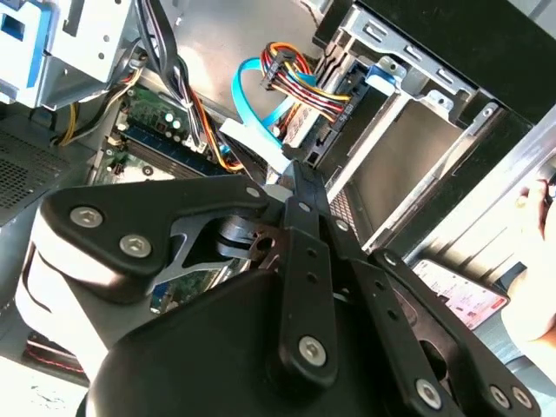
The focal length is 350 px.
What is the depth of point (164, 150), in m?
0.340
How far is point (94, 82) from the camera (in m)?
0.255
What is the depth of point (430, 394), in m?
0.067
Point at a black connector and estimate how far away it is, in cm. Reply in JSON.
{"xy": [284, 56], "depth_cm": 19.1}
